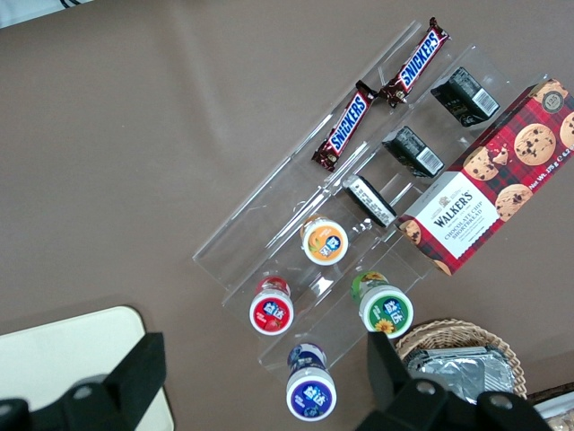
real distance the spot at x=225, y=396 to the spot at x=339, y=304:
246 mm
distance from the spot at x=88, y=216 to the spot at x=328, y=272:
391 mm
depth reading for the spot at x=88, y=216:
564 mm
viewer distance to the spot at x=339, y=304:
586 mm
